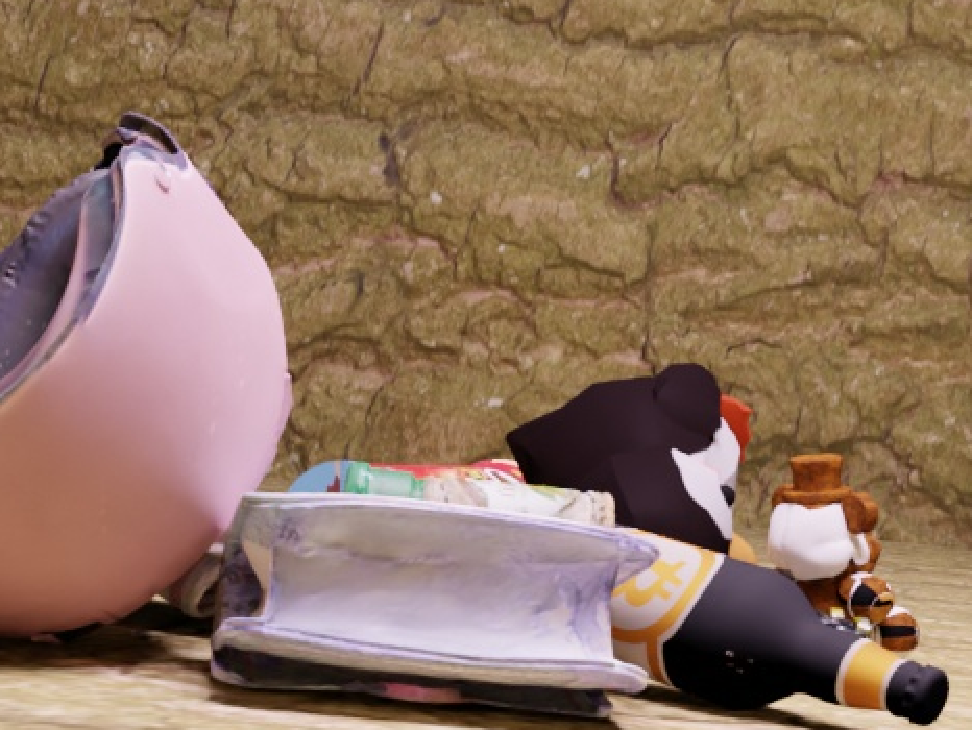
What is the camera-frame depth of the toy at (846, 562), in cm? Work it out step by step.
Edges: (824, 452), (888, 650)
Physical span parallel to the image plane ~ 11.3 cm
Span in pixels = sqrt((888 - 824)**2 + (650 - 452)**2) = 208 px
Focal length ~ 1910 px
Depth = focal length * physical span / span in pixels = 1910 * 11.3 / 208 = 103.8 cm
